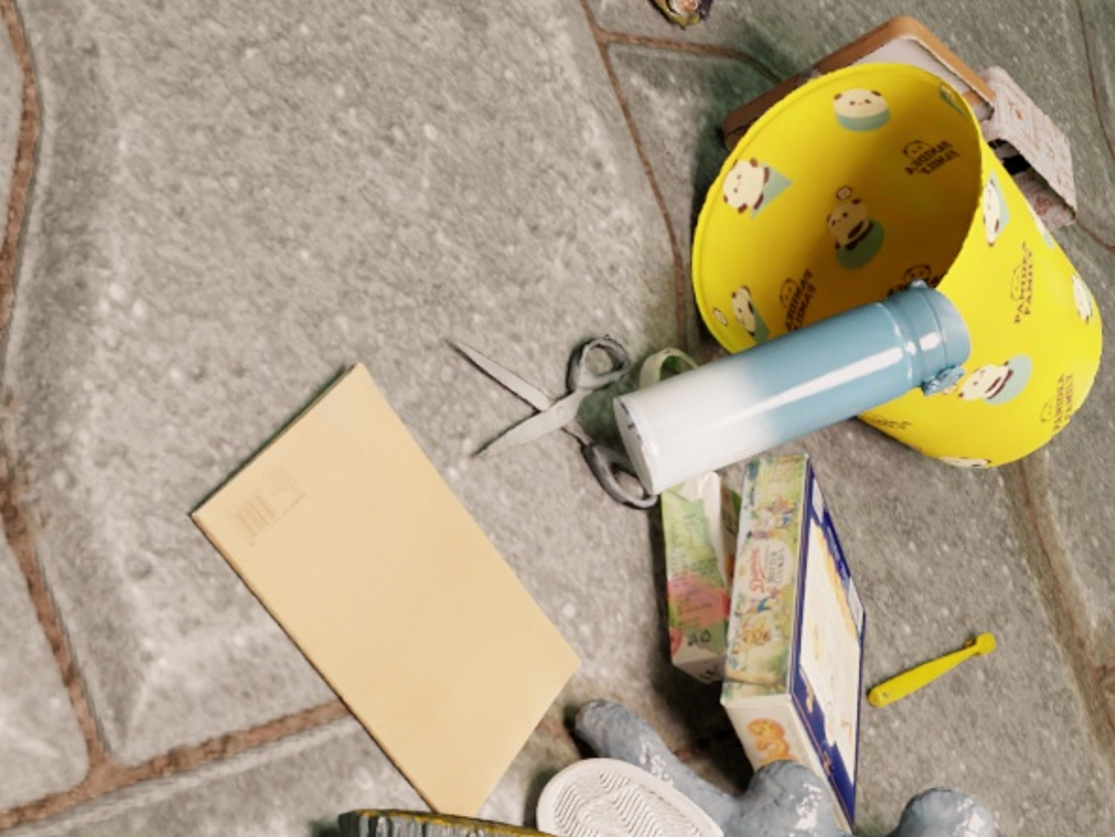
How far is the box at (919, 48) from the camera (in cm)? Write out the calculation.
Edge pixels: (725, 117), (1077, 205)
Real size across the view ≈ 28.6 cm
Apparent size = √((1077 - 725)² + (205 - 117)²) = 363 px
Focal length ≈ 1730 px
Depth = focal length · real size / apparent size = 1730 · 28.6 / 363 = 136.3 cm
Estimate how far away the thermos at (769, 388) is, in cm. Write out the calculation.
Edge pixels: (623, 449), (965, 321)
Real size across the view ≈ 22.4 cm
Apparent size = √((965 - 623)² + (449 - 321)²) = 365 px
Depth = focal length · real size / apparent size = 1730 · 22.4 / 365 = 106.2 cm
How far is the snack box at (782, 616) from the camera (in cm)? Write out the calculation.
Edge pixels: (766, 456), (852, 824)
Real size across the view ≈ 23.6 cm
Apparent size = √((852 - 766)² + (824 - 456)²) = 378 px
Depth = focal length · real size / apparent size = 1730 · 23.6 / 378 = 108.0 cm
